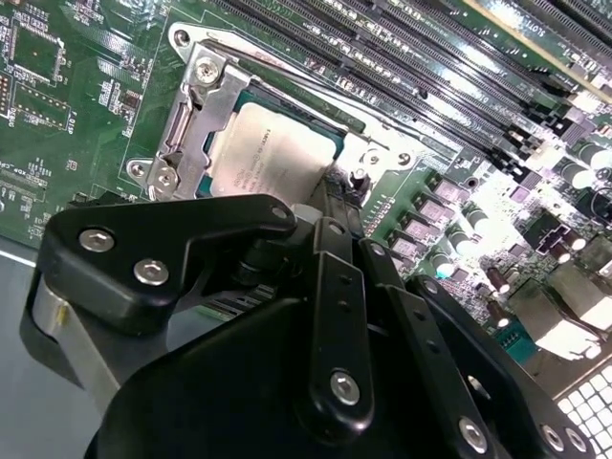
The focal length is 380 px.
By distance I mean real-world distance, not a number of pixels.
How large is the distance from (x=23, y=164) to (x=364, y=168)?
0.463ft

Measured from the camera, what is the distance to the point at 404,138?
5.82 inches

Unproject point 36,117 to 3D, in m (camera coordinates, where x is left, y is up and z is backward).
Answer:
(0.104, 0.043, -0.146)

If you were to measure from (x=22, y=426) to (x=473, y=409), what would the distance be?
27.5cm

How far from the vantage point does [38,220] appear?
170 mm

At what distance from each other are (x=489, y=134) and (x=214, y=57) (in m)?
0.11

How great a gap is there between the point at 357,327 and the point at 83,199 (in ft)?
0.46

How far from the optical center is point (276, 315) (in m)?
0.08

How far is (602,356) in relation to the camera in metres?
0.16

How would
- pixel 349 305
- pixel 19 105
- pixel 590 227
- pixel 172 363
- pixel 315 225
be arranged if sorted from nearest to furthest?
pixel 172 363
pixel 349 305
pixel 315 225
pixel 19 105
pixel 590 227

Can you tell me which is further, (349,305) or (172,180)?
(172,180)

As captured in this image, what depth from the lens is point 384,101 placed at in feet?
0.46

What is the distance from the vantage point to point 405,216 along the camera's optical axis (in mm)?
165

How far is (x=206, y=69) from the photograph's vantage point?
132 millimetres

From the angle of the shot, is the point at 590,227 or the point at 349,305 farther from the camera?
the point at 590,227

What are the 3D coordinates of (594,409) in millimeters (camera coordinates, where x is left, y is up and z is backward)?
(-123, -77, -159)

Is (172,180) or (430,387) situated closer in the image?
(430,387)

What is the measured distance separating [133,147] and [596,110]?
18.2 centimetres

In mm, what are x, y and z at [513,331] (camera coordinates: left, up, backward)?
(-109, -54, -196)

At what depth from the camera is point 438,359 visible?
0.08 meters

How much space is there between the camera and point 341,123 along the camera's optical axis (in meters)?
0.14

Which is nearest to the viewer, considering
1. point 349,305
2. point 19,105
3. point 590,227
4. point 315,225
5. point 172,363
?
point 172,363

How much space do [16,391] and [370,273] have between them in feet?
0.72
